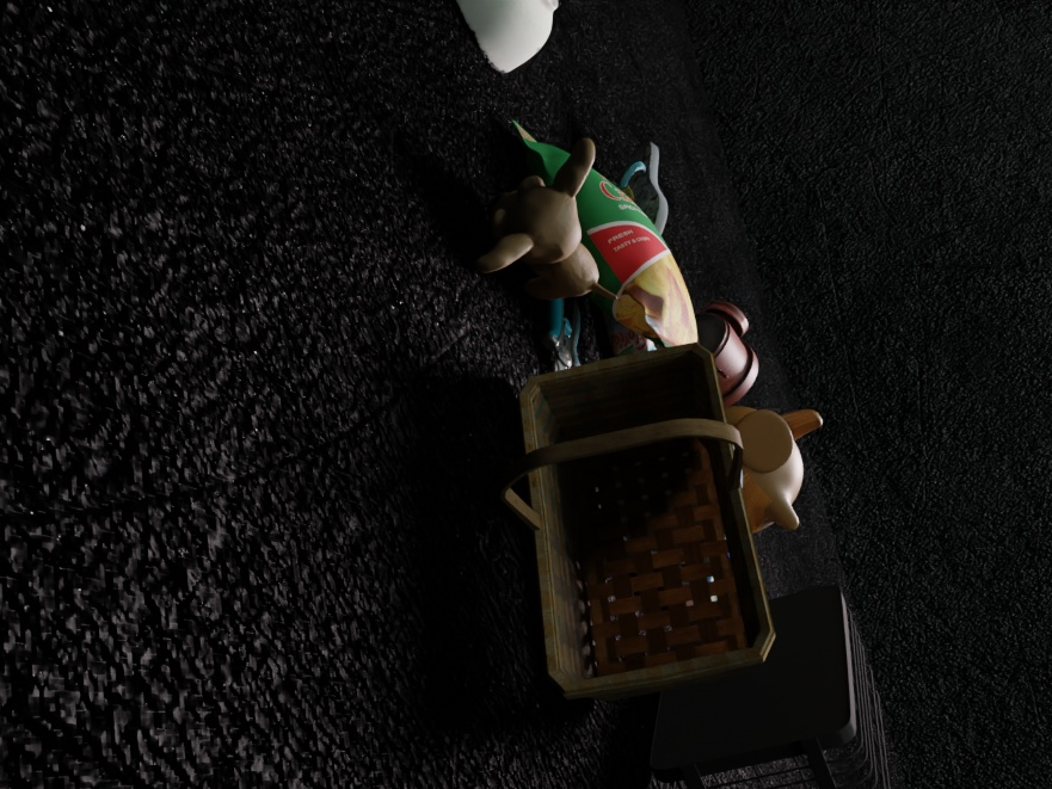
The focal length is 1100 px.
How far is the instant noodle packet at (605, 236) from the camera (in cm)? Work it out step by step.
Edges: (512, 122), (696, 342)
True size ≈ 27.7 cm
Size in the image = √((696 − 512)² + (342 − 122)²) = 287 px
Distance from the camera = focal length × true size / size in the image = 1100 × 27.7 / 287 = 106.2 cm
